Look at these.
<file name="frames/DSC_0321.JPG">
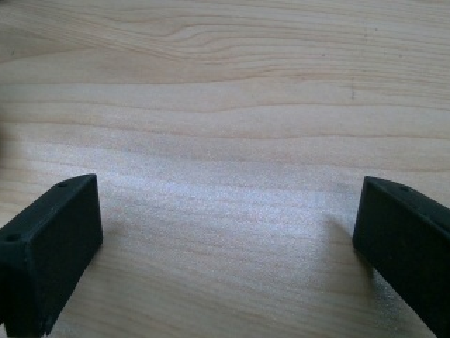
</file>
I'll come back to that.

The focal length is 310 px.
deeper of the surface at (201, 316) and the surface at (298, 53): the surface at (298, 53)
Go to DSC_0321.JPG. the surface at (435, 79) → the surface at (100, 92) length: 2.9 in
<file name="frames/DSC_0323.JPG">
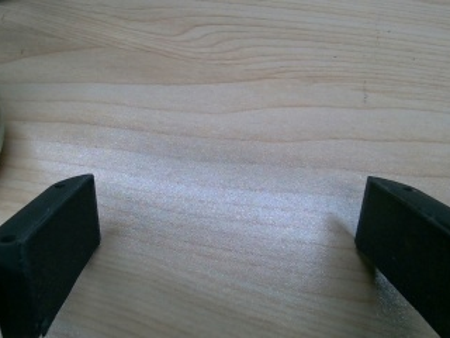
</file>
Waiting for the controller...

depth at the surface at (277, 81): 2.7 in
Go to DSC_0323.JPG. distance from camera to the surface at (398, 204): 1.5 in
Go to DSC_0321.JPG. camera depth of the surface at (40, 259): 1.2 in
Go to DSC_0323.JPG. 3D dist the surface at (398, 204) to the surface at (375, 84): 1.5 in
